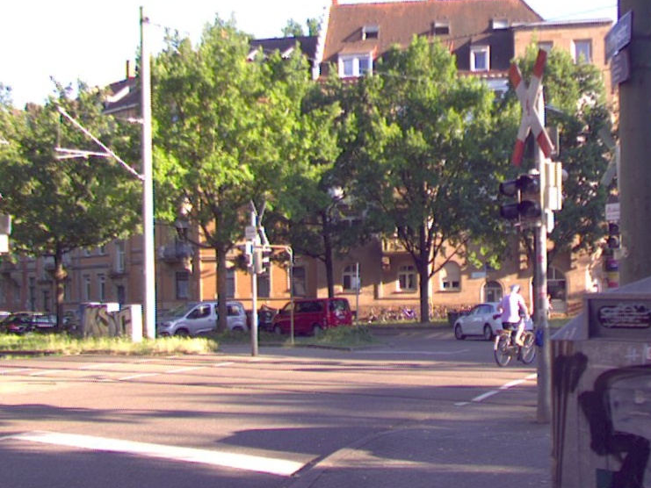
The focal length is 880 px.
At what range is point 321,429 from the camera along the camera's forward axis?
1045 centimetres

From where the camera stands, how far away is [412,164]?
1774 inches

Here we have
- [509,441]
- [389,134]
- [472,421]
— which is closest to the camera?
[509,441]

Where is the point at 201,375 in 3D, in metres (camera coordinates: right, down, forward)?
(-2.67, 2.81, 19.59)

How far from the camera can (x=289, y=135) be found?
35409mm

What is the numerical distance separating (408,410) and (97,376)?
422 inches

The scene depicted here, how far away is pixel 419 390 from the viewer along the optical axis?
15.0 metres

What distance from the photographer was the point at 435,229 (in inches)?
1921

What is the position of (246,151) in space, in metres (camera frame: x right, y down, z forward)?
(-2.97, -3.48, 34.94)

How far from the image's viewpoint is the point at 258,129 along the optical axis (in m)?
30.8

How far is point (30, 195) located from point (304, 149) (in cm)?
1649

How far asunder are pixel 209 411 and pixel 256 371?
7.73 meters

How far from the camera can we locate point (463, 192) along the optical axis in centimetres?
4110

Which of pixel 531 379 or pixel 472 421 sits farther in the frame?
pixel 531 379

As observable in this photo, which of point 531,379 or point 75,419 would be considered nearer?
point 75,419

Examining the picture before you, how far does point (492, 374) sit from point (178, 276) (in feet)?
159

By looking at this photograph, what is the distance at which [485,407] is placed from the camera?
12.4m

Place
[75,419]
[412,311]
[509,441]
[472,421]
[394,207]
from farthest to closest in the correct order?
[412,311]
[394,207]
[75,419]
[472,421]
[509,441]

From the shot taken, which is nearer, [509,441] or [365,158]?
[509,441]

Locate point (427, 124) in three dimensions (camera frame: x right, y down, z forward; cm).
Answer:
(540, -609, 4586)

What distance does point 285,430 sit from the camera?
10.4 meters

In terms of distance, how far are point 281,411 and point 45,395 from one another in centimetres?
548

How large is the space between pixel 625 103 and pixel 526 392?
8.96m
